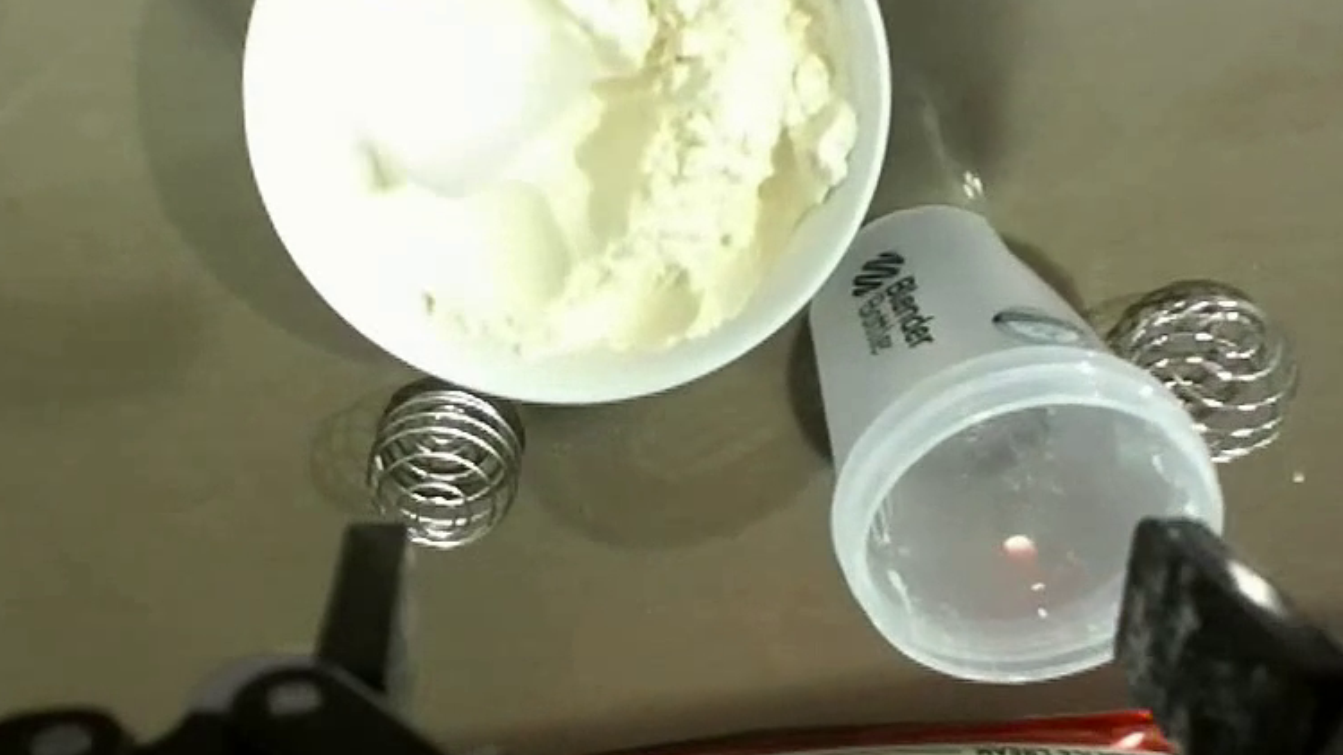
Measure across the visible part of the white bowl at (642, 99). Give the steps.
Physical size ≈ 16.3 cm
Edge pixels: (244, 99), (890, 99)
Size in the image = 890 − 244 = 646 px
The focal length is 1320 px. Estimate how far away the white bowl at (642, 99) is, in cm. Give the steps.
Depth = focal length × physical size / size in the image = 1320 × 16.3 / 646 = 33.3 cm
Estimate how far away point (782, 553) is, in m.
0.493
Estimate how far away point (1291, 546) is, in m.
0.483
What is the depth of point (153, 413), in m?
0.469
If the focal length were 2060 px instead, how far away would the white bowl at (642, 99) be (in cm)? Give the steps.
Depth = focal length × physical size / size in the image = 2060 × 16.3 / 646 = 52.0 cm
